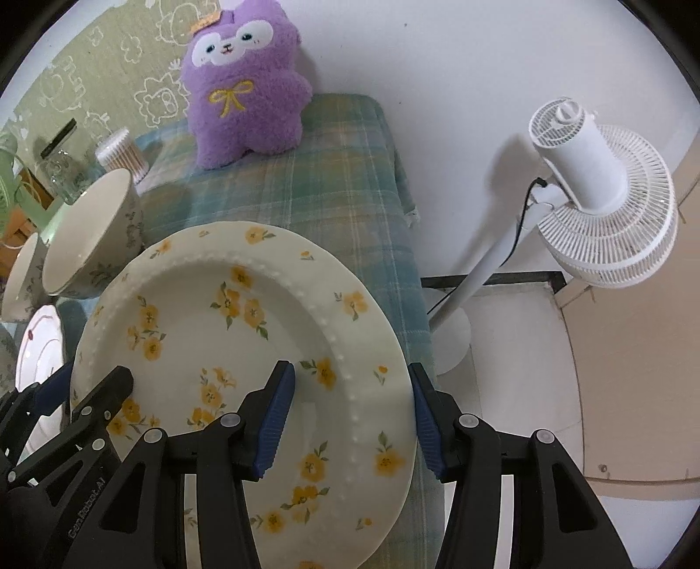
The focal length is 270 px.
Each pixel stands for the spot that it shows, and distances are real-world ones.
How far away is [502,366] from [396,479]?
3.084 ft

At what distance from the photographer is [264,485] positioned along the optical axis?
10.5 centimetres

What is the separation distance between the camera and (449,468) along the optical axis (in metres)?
0.06

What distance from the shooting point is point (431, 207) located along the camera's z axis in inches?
21.76

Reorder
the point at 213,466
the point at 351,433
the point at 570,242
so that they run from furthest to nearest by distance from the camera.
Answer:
the point at 570,242
the point at 351,433
the point at 213,466

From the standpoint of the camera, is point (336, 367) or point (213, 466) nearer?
point (213, 466)

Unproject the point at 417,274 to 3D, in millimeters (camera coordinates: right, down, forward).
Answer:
(48, -17, 185)

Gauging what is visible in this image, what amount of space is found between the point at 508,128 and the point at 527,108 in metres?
0.06

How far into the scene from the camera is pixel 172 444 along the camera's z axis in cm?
6.2

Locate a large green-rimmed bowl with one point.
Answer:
(88, 237)

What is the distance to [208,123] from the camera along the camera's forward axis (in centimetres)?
19.4

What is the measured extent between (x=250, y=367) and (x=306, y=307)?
0.156ft

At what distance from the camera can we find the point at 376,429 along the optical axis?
96 millimetres

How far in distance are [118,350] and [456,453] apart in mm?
183

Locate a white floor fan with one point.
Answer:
(600, 201)

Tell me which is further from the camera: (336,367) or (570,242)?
(570,242)

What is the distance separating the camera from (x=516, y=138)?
362 mm

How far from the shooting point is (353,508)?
0.09 m

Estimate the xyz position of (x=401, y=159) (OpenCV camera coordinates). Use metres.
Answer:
(0.095, -0.249, 0.430)
